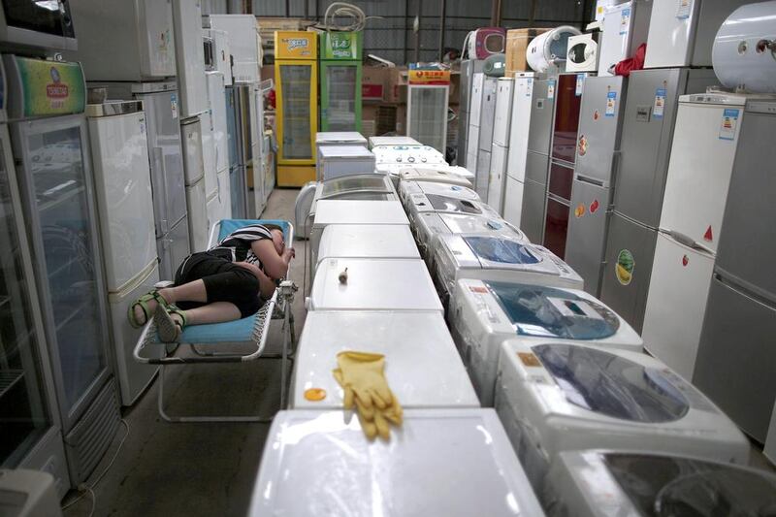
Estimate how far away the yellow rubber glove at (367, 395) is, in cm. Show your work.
Edge pixels: (354, 350), (385, 441)
Real size ≈ 25.3 cm
Size in the image = sqrt((385 - 354)^2 + (441 - 350)^2) = 96 px
Focal length ≈ 560 px
Distance from the camera = focal length * real size / size in the image = 560 * 25.3 / 96 = 147.6 cm
